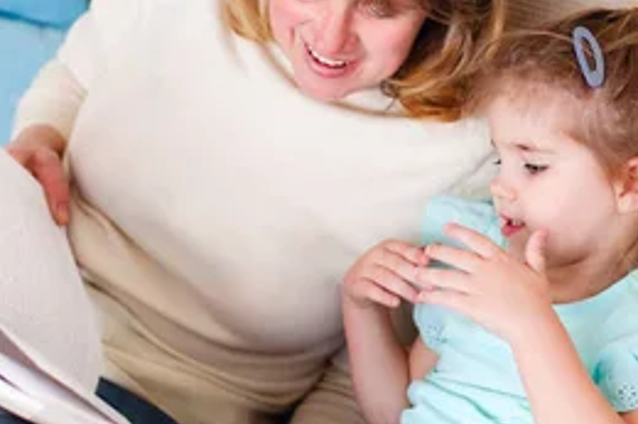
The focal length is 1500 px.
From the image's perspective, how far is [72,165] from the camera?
65.8 inches

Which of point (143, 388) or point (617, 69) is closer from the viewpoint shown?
point (617, 69)

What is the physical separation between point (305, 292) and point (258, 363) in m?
0.11

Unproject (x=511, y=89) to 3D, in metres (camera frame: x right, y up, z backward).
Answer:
(0.17, 0.11, -1.35)

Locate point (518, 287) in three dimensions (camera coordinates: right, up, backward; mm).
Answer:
(165, -63, -1236)

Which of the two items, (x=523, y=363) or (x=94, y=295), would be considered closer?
(x=523, y=363)

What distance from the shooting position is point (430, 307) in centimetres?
144

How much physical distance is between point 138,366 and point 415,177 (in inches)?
13.7

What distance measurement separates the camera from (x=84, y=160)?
1.65 m

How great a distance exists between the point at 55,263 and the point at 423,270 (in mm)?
343

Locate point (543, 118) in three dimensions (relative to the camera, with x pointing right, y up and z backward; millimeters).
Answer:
(200, 83, -1327)

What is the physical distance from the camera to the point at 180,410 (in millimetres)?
1581

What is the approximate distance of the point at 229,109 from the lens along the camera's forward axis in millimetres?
1579

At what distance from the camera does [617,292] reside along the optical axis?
1331mm

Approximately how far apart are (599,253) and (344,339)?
0.37 m

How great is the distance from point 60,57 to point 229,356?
43 cm

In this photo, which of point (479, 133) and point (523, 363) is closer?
point (523, 363)

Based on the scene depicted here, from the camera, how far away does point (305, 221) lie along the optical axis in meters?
1.56

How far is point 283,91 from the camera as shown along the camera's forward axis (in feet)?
5.12

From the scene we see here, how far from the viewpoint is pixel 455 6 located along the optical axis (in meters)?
1.45

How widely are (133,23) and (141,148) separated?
15 cm
